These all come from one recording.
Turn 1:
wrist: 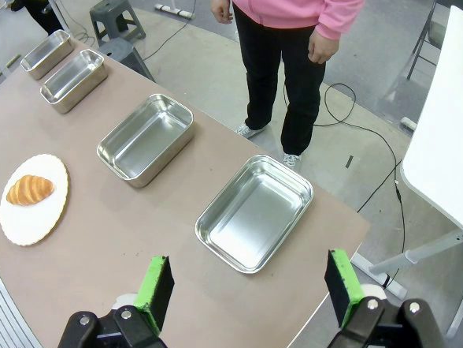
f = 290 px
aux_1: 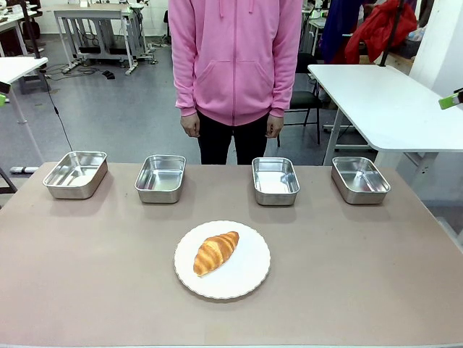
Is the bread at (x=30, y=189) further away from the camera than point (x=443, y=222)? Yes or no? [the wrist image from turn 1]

No.

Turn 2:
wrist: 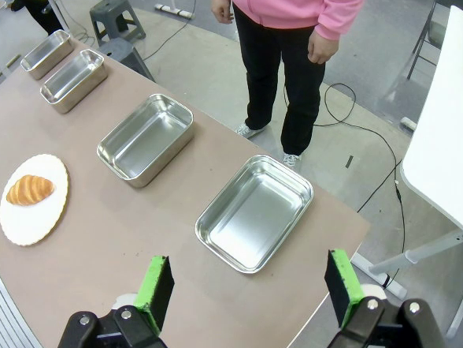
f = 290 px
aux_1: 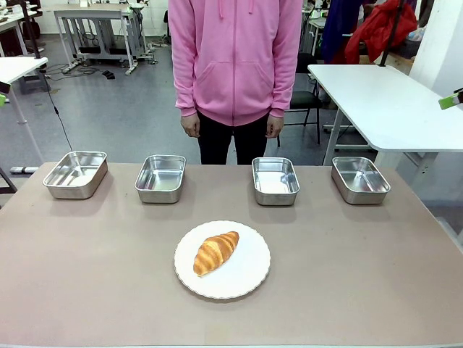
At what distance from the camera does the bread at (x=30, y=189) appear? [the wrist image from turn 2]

Along the camera's viewing axis, the bread at (x=30, y=189) is 51 cm out.

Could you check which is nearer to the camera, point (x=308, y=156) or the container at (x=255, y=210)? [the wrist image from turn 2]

Checking point (x=308, y=156) against the container at (x=255, y=210), the one with less depth is the container at (x=255, y=210).

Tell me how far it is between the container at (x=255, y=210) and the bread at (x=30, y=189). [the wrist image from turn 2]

The estimated distance from the bread at (x=30, y=189) to the container at (x=255, y=210) is 48 cm.

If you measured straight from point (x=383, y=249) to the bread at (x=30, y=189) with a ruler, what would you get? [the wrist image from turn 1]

Measured point to point, point (x=383, y=249) and the bread at (x=30, y=189) are 149 cm apart.

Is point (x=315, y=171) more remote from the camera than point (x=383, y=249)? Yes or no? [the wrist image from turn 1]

Yes.

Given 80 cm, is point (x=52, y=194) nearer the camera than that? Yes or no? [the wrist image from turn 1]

Yes.

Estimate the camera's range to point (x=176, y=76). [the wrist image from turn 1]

From the look of it, point (x=176, y=76) is 195 cm from the camera.

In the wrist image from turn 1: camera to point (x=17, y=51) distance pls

Point (x=17, y=51) is at a depth of 240 cm.

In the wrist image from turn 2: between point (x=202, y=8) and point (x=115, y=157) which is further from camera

Checking point (x=202, y=8) against point (x=115, y=157), the farther from the camera turns out to be point (x=202, y=8).

